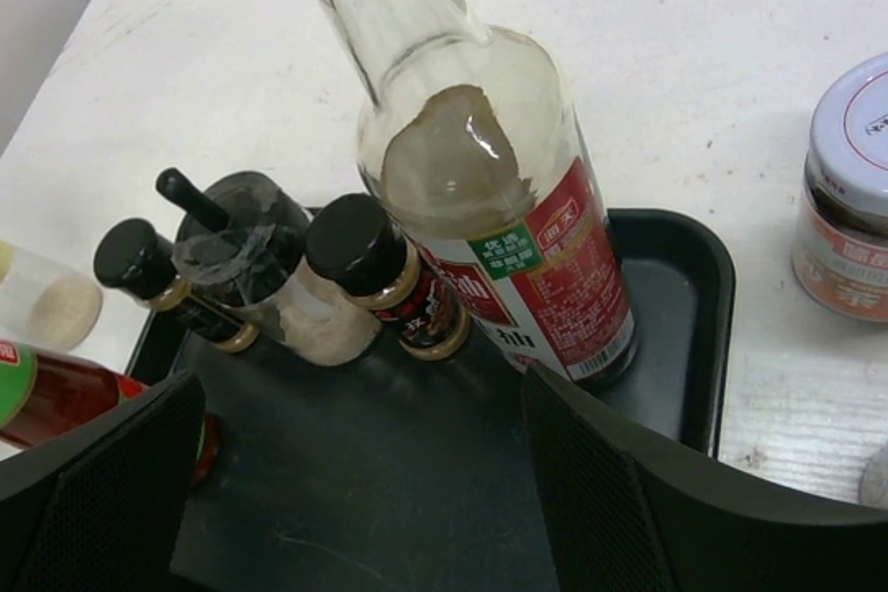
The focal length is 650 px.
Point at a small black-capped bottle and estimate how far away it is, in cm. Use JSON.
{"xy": [135, 255], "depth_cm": 33.1}
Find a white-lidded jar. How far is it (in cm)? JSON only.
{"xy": [847, 255], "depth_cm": 22.8}
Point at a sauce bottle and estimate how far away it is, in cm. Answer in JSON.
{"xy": [22, 394], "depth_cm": 28.2}
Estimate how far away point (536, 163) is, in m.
0.170
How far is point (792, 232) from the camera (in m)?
0.293
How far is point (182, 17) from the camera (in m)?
0.644
